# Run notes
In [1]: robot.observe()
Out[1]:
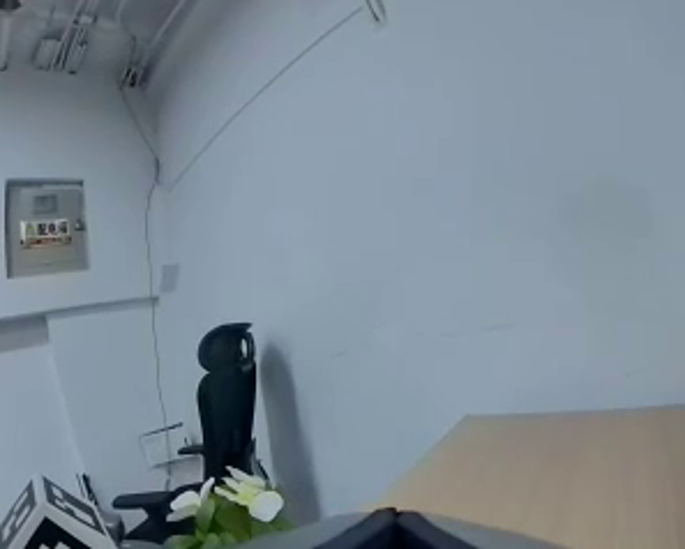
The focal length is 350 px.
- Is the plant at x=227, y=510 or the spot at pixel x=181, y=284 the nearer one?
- The plant at x=227, y=510
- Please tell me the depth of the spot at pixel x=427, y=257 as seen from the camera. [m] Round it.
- About 0.9 m
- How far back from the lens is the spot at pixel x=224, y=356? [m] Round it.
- About 1.2 m
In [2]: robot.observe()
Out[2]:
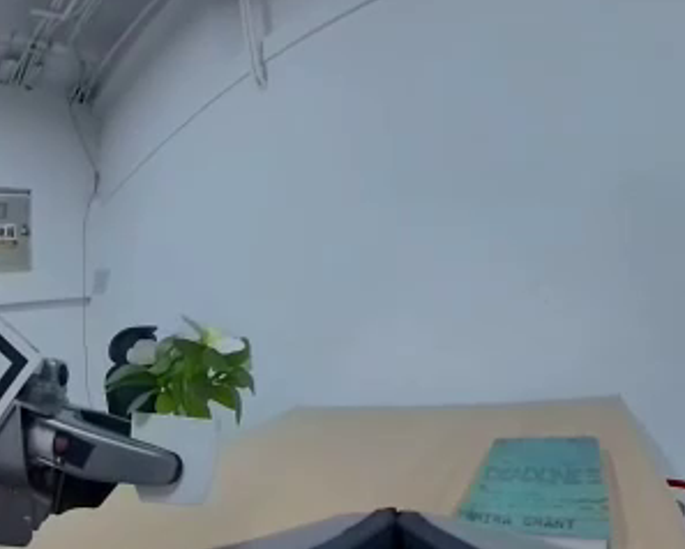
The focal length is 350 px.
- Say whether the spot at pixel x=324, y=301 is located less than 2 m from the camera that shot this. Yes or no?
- Yes
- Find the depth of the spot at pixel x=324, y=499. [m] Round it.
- About 0.5 m
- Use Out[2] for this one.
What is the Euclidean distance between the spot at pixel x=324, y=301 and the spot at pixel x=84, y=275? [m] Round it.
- About 1.9 m
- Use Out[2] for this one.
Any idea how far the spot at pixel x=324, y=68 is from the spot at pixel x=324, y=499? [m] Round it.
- About 1.3 m
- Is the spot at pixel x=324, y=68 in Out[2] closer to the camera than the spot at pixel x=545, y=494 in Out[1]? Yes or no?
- No
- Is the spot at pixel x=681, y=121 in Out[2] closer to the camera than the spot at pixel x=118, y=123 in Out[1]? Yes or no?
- Yes
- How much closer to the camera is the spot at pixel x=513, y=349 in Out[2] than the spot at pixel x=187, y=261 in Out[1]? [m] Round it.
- 1.1 m
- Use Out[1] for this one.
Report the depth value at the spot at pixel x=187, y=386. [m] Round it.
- About 1.9 m
